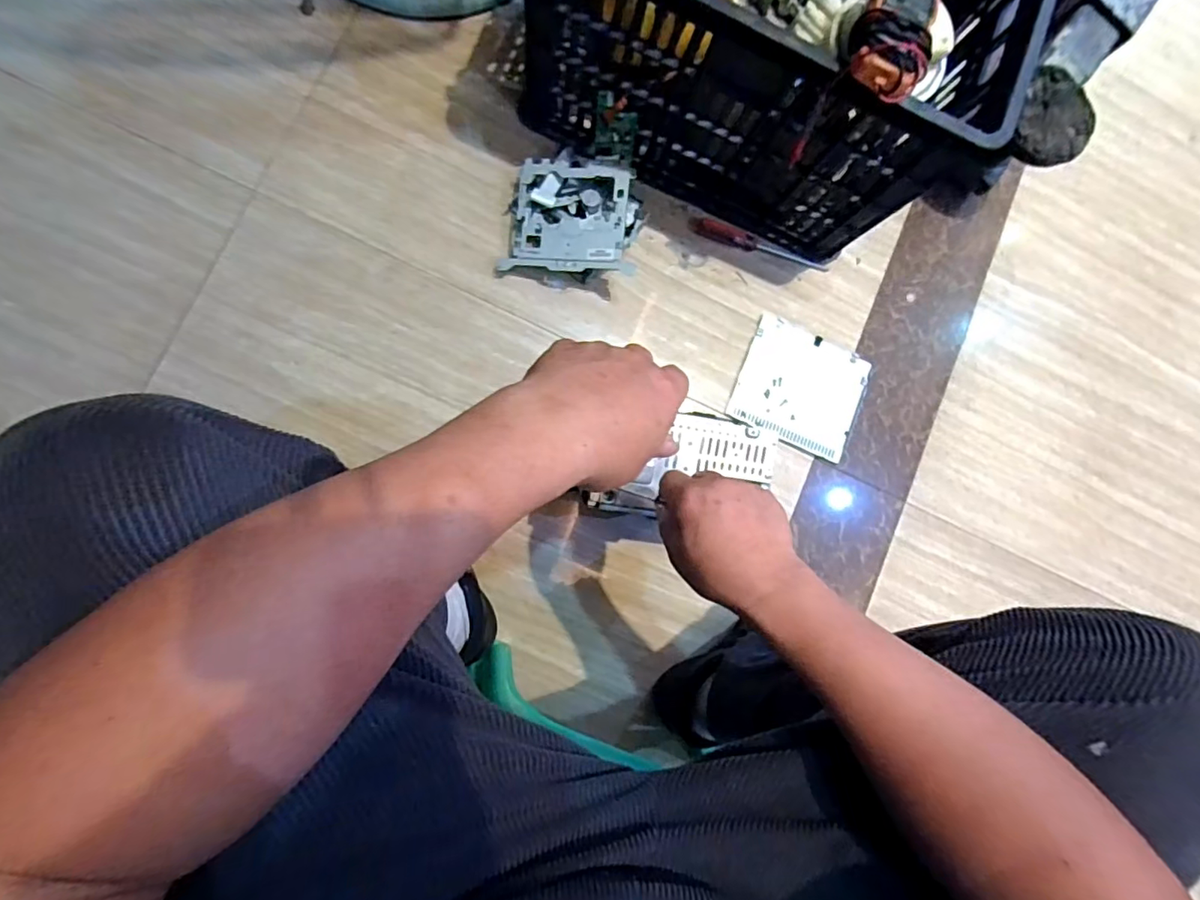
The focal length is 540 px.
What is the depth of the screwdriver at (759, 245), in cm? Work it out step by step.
Edge pixels: (691, 219), (827, 270)
True size parallel to the image plane ≈ 20.3 cm
Size in the image = √((827 − 691)² + (270 − 219)²) = 145 px
Depth = focal length × true size ÷ size in the image = 540 × 20.3 ÷ 145 = 75.6 cm
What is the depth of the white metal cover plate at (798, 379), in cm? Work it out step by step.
Edge pixels: (741, 366), (857, 411)
True size parallel to the image plane ≈ 17.4 cm
Size in the image = √((857 − 741)² + (411 − 366)²) = 124 px
Depth = focal length × true size ÷ size in the image = 540 × 17.4 ÷ 124 = 75.8 cm
